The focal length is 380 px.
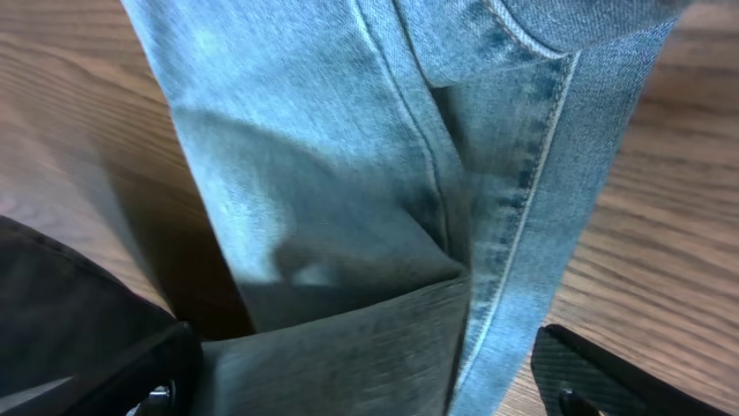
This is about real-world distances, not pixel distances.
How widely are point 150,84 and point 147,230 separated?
0.122 metres

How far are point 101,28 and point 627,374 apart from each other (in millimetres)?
280

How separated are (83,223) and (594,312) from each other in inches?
15.26

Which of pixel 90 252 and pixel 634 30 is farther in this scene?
pixel 90 252

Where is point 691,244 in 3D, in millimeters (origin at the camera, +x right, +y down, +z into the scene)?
(113, 13, 129)

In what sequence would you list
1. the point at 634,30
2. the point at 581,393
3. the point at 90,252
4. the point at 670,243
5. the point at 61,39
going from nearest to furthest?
the point at 581,393
the point at 634,30
the point at 670,243
the point at 61,39
the point at 90,252

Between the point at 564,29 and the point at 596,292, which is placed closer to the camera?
the point at 564,29

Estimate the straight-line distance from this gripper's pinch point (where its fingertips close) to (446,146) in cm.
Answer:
8.2

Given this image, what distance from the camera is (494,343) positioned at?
0.181 meters

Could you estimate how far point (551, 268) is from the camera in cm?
15.4

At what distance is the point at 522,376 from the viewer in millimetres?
186

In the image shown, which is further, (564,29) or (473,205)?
(473,205)

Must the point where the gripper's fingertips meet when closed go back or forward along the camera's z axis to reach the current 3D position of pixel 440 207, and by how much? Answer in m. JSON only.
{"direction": "forward", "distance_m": 0.062}

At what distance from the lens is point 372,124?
14.6cm

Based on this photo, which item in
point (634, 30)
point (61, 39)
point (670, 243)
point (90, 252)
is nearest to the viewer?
point (634, 30)

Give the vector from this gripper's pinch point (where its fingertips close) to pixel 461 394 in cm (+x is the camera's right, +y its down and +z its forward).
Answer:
(5.2, 6.8, 10.9)

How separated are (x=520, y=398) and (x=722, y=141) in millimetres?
147

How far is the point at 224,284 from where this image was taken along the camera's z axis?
270 millimetres

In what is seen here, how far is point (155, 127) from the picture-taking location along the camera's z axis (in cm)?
22.9

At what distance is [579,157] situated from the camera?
132mm

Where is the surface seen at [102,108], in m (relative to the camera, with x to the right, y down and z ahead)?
(-0.174, -0.065, 0.244)

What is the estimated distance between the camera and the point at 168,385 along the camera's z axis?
0.264 feet

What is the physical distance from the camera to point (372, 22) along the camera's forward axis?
0.412 feet

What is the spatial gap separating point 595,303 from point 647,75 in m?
0.089

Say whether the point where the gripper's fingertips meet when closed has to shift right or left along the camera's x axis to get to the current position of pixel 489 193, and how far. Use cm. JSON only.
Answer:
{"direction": "right", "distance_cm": 5.0}

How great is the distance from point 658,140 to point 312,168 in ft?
0.418

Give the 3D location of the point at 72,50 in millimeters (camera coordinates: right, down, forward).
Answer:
(-185, -98, 233)
